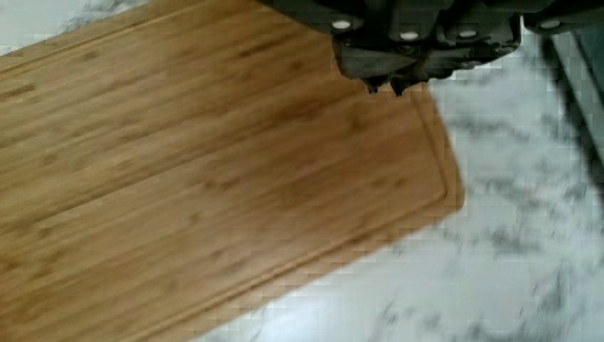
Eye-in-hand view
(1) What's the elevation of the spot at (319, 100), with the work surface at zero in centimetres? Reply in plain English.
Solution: It's 1.6 cm up.
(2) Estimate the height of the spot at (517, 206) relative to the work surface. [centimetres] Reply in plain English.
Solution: It's 0.0 cm up.
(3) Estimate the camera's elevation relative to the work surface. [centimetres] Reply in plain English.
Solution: The camera is at 39.3 cm.
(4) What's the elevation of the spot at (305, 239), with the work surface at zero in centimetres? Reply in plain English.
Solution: It's 1.5 cm up.
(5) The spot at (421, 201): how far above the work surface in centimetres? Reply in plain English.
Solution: It's 1.6 cm up.
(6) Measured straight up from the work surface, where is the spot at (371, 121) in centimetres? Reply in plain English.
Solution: Its height is 1.6 cm.
